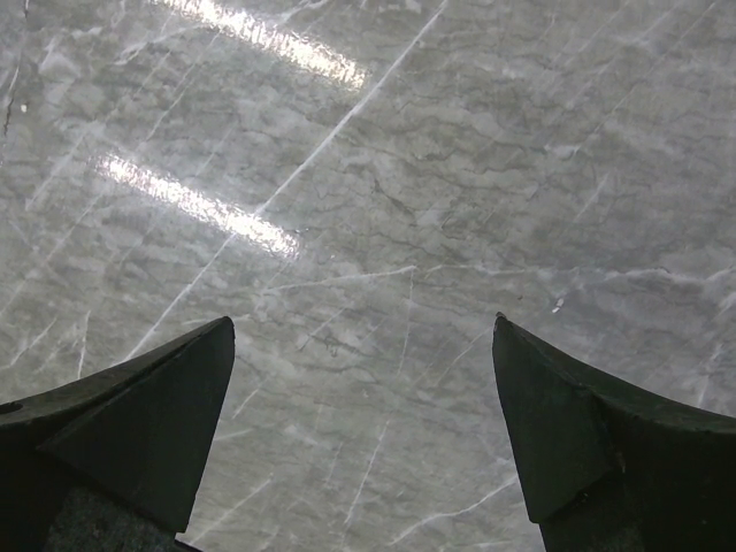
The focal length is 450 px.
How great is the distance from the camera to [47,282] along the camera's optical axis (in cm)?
29.0

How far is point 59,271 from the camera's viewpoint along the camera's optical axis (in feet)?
0.941

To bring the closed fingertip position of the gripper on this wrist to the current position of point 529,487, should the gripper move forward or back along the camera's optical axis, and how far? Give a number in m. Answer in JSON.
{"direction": "back", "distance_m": 0.035}

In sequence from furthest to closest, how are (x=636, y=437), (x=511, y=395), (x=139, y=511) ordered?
(x=511, y=395) → (x=139, y=511) → (x=636, y=437)

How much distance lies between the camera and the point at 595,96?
0.224m

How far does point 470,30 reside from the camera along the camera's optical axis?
0.734 feet

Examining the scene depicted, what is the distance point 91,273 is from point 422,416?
8.97 inches

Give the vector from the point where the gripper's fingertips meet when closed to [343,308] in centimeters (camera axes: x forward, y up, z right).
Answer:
(12.0, -0.2, -1.5)

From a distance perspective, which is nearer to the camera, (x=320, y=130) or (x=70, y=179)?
(x=320, y=130)

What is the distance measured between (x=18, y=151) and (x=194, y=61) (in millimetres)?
127

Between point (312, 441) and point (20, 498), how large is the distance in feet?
0.808

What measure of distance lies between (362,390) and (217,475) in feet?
0.415

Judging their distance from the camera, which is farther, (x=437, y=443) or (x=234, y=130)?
(x=437, y=443)

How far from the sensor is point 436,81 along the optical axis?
0.232 meters

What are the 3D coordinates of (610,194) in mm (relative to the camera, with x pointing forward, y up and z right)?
(235, 41, 122)

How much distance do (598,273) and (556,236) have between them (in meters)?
0.032

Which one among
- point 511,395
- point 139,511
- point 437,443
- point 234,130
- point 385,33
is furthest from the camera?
point 437,443

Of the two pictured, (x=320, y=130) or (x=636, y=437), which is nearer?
(x=636, y=437)

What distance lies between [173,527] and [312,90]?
20.7 centimetres

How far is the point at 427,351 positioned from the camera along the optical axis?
27.0cm

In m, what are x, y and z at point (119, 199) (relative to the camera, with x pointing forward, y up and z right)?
(0.269, 0.045, -0.155)

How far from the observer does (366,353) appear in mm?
275

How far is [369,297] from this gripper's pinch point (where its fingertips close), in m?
0.116

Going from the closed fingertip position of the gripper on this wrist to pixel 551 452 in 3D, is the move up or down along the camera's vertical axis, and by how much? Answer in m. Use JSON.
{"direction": "down", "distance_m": 0.021}

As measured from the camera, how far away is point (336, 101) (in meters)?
0.240

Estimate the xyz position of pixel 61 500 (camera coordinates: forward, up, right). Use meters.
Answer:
(0.070, -0.036, -0.049)

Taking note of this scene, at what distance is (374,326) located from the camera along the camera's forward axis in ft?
0.885
